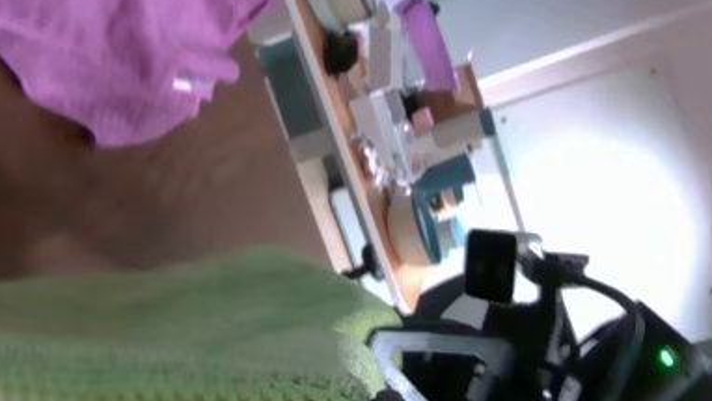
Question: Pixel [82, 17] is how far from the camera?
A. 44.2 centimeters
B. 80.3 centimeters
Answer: A

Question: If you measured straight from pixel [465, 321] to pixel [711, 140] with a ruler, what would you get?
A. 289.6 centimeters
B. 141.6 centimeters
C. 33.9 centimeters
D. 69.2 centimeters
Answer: A

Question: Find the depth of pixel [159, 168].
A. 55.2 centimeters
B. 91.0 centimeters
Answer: A

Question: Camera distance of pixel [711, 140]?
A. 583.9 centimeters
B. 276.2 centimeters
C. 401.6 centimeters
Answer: B

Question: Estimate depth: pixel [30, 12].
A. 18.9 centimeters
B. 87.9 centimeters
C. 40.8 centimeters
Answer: C

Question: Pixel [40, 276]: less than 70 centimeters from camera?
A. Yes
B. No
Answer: A

